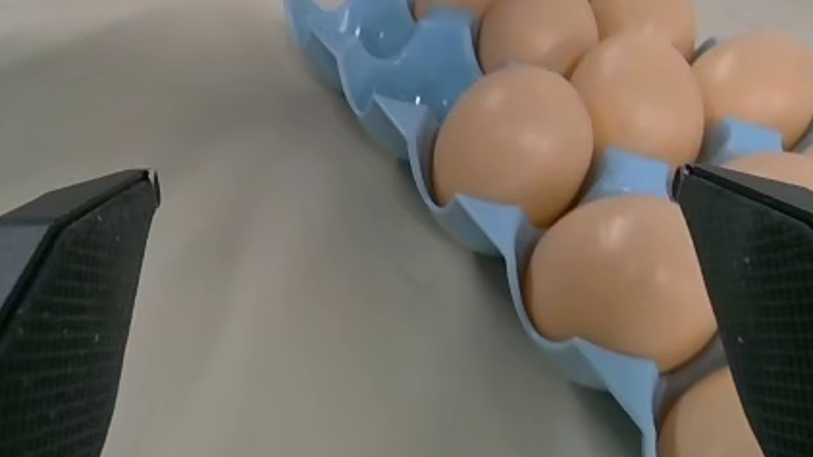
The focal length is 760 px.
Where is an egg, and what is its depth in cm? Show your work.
Position in the image: (515, 134)
Edge pixels: (441, 124), (591, 159)
Span in pixels = √((591 - 441)² + (159 - 124)²) = 154 px
Real span ≈ 4.0 cm
Depth = focal length × real span / span in pixels = 760 × 4.0 / 154 = 19.7 cm
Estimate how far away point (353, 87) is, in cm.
23.9
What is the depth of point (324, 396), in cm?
17.5
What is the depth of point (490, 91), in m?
0.20
